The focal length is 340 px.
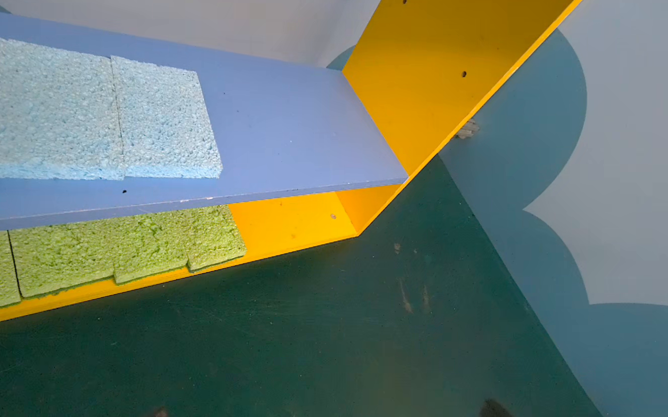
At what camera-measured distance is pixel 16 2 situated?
0.36 m

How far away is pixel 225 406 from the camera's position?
12.98 inches

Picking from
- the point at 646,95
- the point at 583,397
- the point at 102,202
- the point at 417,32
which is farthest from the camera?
the point at 583,397

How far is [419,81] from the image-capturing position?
0.44 meters

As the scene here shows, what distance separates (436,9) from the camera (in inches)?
16.09

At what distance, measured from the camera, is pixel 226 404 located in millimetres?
331

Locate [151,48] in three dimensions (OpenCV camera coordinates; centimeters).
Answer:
(-18.5, -15.0, 34.3)

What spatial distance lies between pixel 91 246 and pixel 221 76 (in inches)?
8.22

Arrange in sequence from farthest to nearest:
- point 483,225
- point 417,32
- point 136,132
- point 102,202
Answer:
point 483,225
point 417,32
point 136,132
point 102,202

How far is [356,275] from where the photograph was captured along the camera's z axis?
51.0 centimetres

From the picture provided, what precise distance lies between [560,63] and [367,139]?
0.50 meters

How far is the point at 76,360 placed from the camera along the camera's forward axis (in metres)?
0.29

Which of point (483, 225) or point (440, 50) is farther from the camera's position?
point (483, 225)

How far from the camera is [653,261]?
0.60m

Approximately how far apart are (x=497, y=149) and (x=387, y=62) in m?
0.45

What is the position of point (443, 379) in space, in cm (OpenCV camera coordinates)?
(15.8, 23.3, 49.0)

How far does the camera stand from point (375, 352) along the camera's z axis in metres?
0.45

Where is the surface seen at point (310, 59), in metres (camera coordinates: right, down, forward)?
(-0.040, -0.229, 0.570)

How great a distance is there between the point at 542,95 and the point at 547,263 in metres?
0.32

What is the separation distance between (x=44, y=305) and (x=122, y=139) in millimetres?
171

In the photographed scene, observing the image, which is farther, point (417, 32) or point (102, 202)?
point (417, 32)

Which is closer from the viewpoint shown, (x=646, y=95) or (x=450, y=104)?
(x=450, y=104)

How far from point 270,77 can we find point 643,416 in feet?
2.72
